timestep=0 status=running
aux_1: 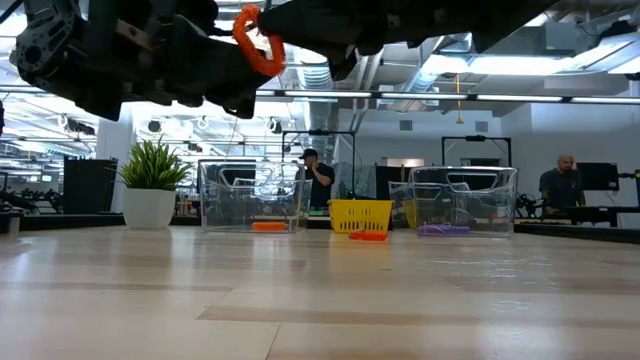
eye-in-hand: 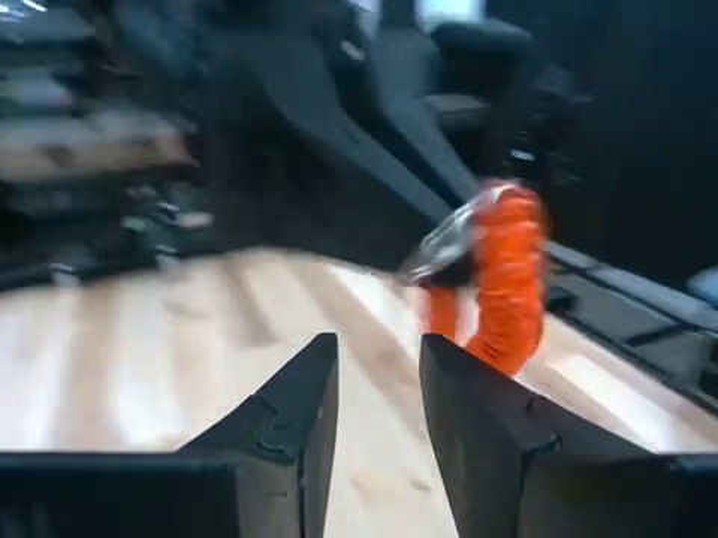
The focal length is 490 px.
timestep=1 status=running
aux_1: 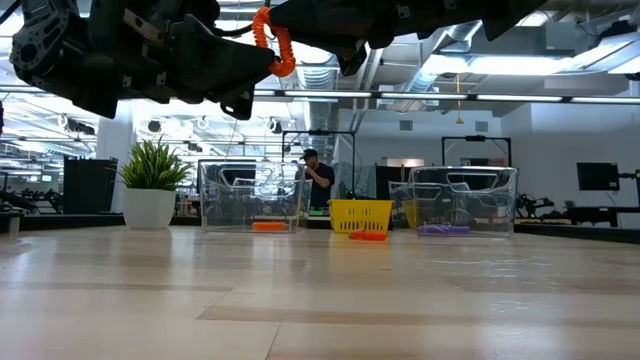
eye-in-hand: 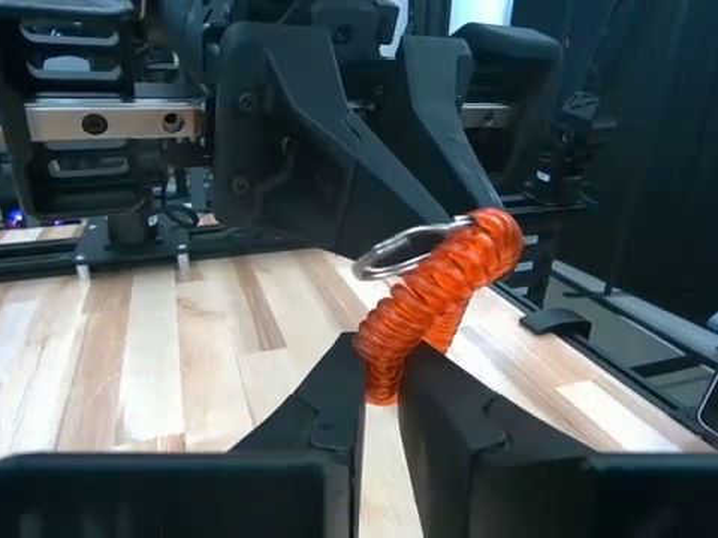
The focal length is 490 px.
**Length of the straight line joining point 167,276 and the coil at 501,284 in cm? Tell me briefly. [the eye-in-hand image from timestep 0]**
The segment joining point 167,276 and the coil at 501,284 has a length of 50 cm.

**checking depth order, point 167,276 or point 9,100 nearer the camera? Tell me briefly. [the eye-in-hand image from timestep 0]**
Looking at point 167,276 and point 9,100, what sits nearer the lens is point 9,100.

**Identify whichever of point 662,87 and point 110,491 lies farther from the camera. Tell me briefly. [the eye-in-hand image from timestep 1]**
Of point 662,87 and point 110,491, the one with the larger depth is point 662,87.

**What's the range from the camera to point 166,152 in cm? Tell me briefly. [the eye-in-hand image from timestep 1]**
Along the camera's viewing axis, point 166,152 is 14 cm out.

